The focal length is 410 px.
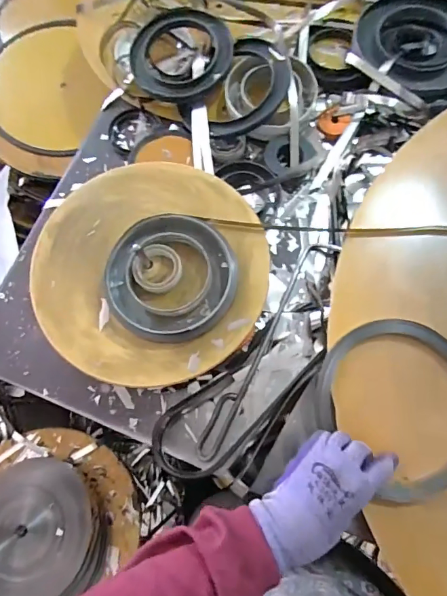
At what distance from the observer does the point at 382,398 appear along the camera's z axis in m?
0.451

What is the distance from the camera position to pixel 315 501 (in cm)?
34.7

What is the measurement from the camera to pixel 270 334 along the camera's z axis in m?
0.525

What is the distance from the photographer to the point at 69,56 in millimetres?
798

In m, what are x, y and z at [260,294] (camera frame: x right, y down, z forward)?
(0.045, -0.004, 0.488)

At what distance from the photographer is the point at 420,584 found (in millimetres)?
397

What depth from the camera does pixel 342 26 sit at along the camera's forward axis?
2.138 feet

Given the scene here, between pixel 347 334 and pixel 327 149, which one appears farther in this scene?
pixel 327 149

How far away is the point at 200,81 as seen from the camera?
61.9 cm

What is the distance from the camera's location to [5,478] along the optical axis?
75.8 cm

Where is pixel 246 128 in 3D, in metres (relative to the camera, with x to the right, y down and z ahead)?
(0.034, -0.246, 0.595)

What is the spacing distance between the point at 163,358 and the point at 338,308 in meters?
0.213

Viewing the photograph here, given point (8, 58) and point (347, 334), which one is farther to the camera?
point (8, 58)

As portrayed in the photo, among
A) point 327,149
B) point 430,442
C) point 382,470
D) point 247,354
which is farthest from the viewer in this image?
point 327,149

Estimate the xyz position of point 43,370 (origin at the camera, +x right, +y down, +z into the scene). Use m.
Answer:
(-0.233, 0.094, 0.527)

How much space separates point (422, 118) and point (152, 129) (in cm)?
40.2

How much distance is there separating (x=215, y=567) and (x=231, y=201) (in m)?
0.400

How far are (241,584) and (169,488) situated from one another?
896 millimetres

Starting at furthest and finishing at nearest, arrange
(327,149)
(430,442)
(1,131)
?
(1,131), (327,149), (430,442)

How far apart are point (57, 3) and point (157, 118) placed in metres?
0.566

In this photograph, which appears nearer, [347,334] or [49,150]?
[347,334]

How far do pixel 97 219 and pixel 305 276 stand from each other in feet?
0.927

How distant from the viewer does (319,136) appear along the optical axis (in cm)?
61.4
